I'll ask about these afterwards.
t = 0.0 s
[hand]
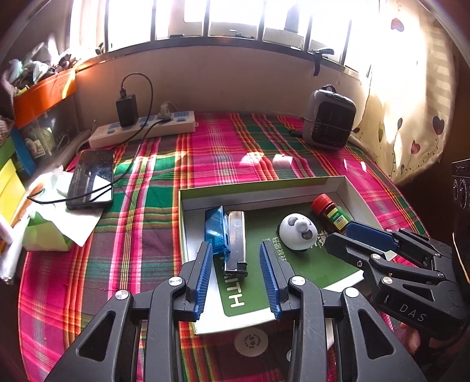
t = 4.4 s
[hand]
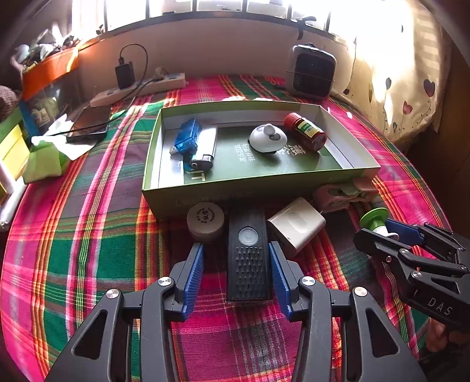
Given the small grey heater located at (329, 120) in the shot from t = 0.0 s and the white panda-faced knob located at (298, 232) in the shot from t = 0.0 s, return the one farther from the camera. the small grey heater
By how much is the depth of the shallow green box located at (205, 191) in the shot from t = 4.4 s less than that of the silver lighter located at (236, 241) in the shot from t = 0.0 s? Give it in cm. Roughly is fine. 6 cm
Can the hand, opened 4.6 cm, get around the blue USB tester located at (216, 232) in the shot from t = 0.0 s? yes
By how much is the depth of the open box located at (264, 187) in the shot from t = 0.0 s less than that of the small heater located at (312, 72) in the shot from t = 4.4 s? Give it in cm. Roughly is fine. 9 cm
